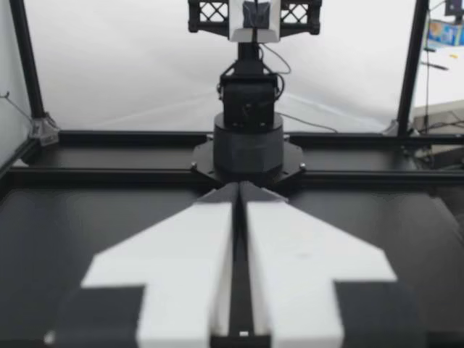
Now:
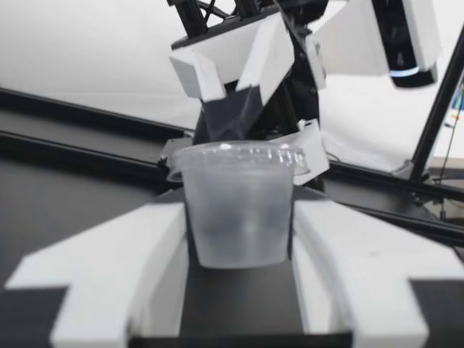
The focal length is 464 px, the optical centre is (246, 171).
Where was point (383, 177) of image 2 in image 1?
[374, 139]
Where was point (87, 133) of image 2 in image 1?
[132, 154]
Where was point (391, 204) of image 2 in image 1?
[384, 160]
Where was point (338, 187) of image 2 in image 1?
[337, 155]
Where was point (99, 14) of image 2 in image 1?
[119, 54]
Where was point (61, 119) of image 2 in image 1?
[110, 147]
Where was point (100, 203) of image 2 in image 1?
[155, 210]
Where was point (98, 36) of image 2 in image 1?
[122, 71]
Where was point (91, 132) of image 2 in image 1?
[135, 152]
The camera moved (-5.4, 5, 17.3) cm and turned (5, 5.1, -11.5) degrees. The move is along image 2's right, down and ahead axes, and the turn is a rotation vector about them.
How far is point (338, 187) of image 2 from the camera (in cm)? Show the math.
Same point in image 1: (337, 155)
Lens distortion: small
With the camera's turn undone = (337, 155) rotated by (-5, -5.1, 11.5) degrees = (292, 209)
Shift in x = 292 - 338 = -46 px
Pixels from centre = 292 - 246 = 46 px
Depth = (focal length * move right - pixels from centre * move ahead) / shift = (464 * (-5.4) - 46 * 17.3) / (-46) = (-2505.6 - 795.8) / (-46) = -3301.4 / (-46) = 71.8 cm
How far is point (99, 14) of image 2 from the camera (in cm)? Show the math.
Same point in image 1: (119, 54)
Lens distortion: small
With the camera's turn undone = (119, 54) rotated by (-5, -5.1, 11.5) degrees = (99, 66)
Shift in y = 66 - 14 = 52 px
Pixels from centre = 66 - 171 = -105 px
Depth = (focal length * move down - pixels from centre * move ahead) / shift = (464 * 5 - (-105) * 17.3) / 52 = (2320 - (-1816.5)) / 52 = 4136.5 / 52 = 79.5 cm
